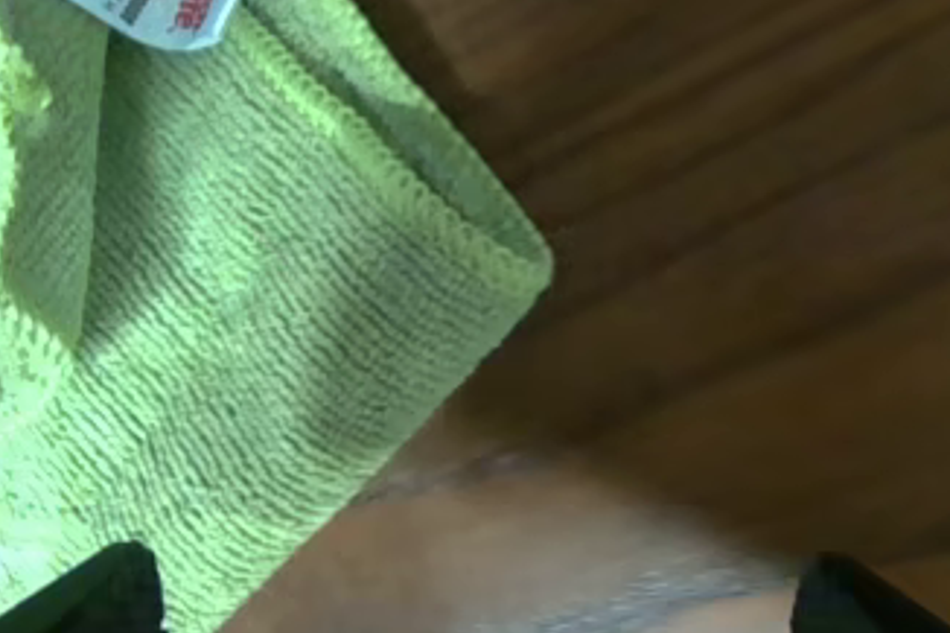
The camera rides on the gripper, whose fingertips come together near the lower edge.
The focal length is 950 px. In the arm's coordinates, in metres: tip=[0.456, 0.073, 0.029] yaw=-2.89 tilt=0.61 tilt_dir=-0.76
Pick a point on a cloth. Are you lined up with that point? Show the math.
Cloth: at (103, 281)
Where the gripper would land if it went straight down: (565, 554)
Error right in the image ≈ -0.066 m
Error up in the image ≈ 0.038 m
Image right, in the arm's axes = (cos(yaw), sin(yaw)) = (cos(-2.89), sin(-2.89)) = (-0.969, -0.249)
Image up, in the arm's axes = (-sin(yaw), cos(yaw)) = (0.249, -0.969)
Move = error right · image right + error up · image up = -0.066 · (-0.969, -0.249) + 0.038 · (0.249, -0.969) = (0.073, -0.020) m
New position = tip + move = (0.456, 0.073) + (0.073, -0.020) = (0.529, 0.053) m
Distance to move = √(0.073² + (-0.020)²) = 0.076 m
Lined up (within 0.02 m)? 0.076 ≥ 0.02, so no
